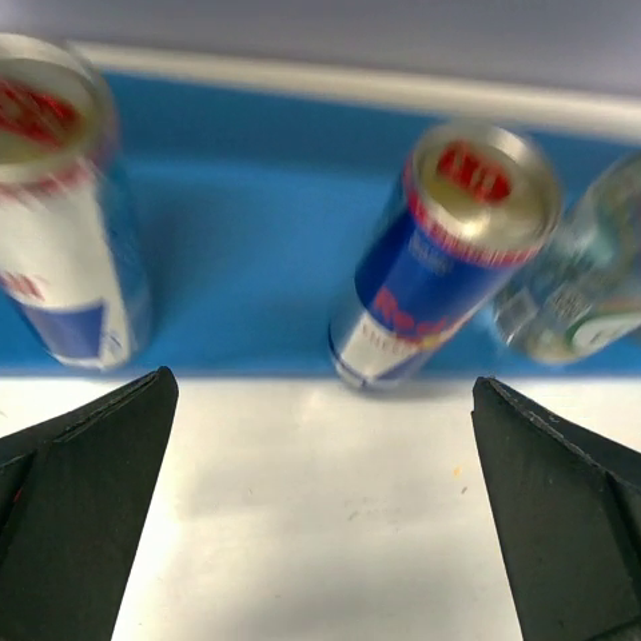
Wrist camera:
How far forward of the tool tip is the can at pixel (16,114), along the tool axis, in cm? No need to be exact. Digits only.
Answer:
5
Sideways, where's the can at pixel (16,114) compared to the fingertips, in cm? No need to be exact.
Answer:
8 to the left
